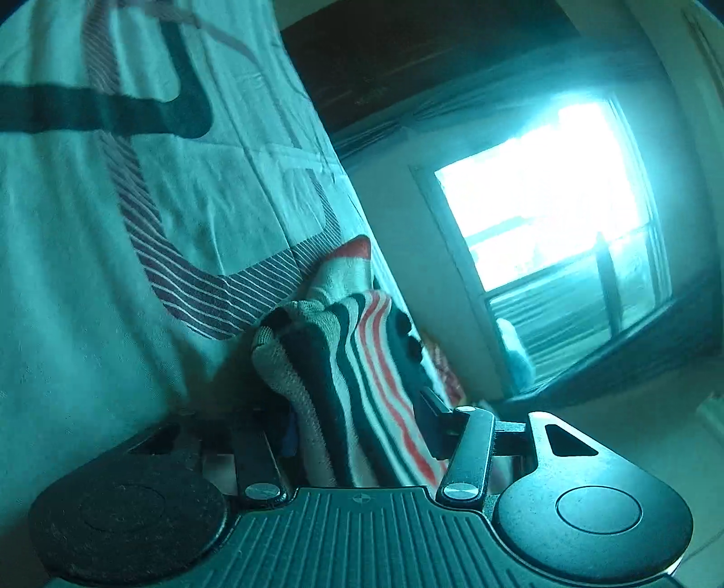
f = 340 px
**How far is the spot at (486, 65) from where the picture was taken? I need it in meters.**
1.398 meters, roughly.

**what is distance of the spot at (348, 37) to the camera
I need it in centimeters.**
That's 150.9 centimeters.

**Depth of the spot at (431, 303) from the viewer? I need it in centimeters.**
Roughly 200.0 centimeters.

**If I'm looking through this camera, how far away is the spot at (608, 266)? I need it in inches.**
Roughly 71.3 inches.

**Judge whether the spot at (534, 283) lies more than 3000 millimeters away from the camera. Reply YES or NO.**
NO.

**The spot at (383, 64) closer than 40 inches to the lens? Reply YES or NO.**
NO.

